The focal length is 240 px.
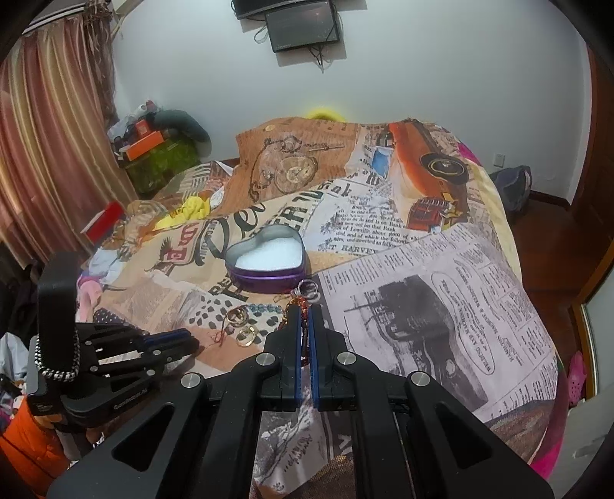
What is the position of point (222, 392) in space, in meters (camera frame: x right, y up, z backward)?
(-0.025, -0.046, -0.066)

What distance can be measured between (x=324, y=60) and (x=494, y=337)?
4.907ft

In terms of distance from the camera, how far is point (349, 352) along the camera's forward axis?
0.08m

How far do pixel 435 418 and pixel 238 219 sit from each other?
423 mm

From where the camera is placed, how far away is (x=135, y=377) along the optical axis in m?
0.13

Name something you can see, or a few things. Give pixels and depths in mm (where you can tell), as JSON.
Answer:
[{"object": "bedspread", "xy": [441, 304], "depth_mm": 205}, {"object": "screen", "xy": [302, 27]}]

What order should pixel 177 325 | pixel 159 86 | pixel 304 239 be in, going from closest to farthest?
pixel 177 325
pixel 304 239
pixel 159 86

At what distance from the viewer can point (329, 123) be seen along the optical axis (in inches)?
30.64

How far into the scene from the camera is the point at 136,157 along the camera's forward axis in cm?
123.4

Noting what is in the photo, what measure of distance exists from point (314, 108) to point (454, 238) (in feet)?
4.43

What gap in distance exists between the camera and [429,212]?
328 mm

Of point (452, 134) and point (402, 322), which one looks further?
point (452, 134)

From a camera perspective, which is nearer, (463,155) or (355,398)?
(355,398)

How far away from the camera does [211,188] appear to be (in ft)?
3.34

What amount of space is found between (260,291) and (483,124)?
1.64 meters

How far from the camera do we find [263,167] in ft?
2.15

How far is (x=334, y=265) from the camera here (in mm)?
291

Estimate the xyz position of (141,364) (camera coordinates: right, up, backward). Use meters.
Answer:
(-0.127, -0.089, -0.144)
